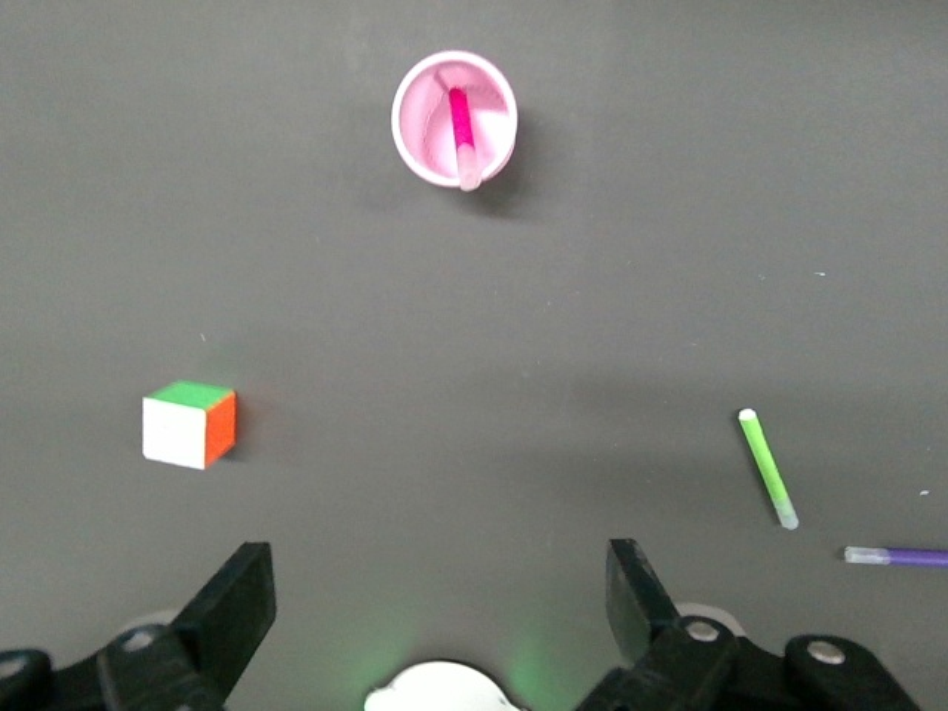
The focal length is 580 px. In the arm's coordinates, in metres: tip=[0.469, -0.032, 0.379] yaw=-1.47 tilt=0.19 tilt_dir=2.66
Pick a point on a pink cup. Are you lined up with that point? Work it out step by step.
Pink cup: at (430, 128)
Where the gripper would land: (509, 328)
Error right in the image ≈ -0.067 m
Error up in the image ≈ 0.178 m
Image right, in the arm's axes = (cos(yaw), sin(yaw)) = (cos(-1.47), sin(-1.47)) = (0.101, -0.995)
Image up, in the arm's axes = (-sin(yaw), cos(yaw)) = (0.995, 0.101)
Move = error right × image right + error up × image up = -0.067 × (0.101, -0.995) + 0.178 × (0.995, 0.101) = (0.170, 0.085) m
New position = tip + move = (0.469, -0.032) + (0.170, 0.085) = (0.639, 0.053) m
Length of the move = √(0.170² + 0.085²) = 0.190 m
Lined up (within 0.02 m)? 0.190 ≥ 0.02, so no
